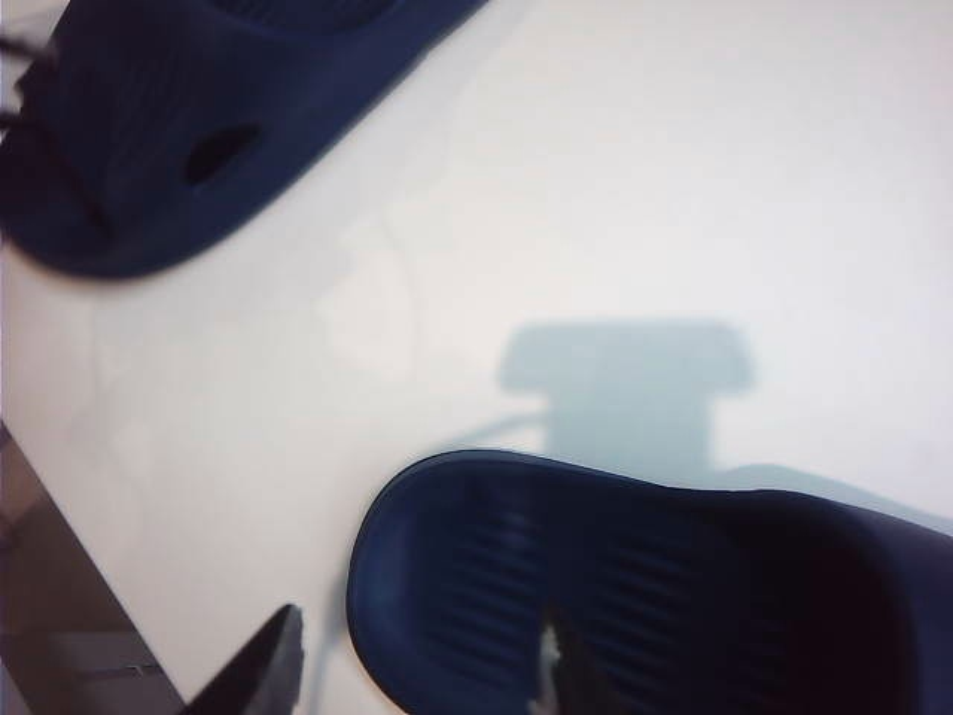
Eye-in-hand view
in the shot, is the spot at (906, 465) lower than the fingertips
No

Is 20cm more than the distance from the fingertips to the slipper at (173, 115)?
No

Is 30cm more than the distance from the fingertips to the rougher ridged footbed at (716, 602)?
Yes

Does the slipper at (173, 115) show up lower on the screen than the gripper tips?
No

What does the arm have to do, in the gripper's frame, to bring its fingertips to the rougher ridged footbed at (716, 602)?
7.5cm to the right, then 8.4cm down, then 7.2cm forward

